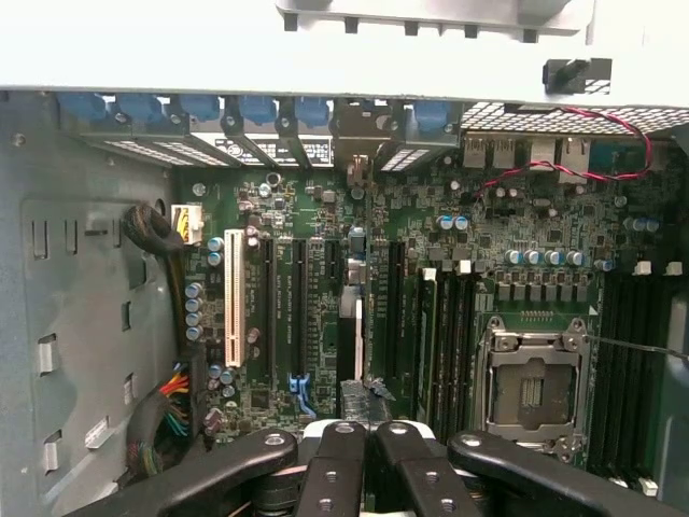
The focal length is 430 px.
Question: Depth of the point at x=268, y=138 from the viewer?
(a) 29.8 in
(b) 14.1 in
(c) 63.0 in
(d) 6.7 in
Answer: (d) 6.7 in

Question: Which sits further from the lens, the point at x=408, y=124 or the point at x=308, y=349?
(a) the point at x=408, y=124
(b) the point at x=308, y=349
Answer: (b) the point at x=308, y=349

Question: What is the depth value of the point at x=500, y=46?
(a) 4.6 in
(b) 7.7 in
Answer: (a) 4.6 in

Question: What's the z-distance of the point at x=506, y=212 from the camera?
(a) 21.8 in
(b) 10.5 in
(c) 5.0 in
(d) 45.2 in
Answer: (b) 10.5 in

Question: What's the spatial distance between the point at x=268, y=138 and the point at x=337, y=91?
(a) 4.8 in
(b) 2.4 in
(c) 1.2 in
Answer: (b) 2.4 in

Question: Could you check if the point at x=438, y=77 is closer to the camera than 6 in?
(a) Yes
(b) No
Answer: (a) Yes

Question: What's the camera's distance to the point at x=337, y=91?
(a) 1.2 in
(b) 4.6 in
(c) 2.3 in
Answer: (b) 4.6 in

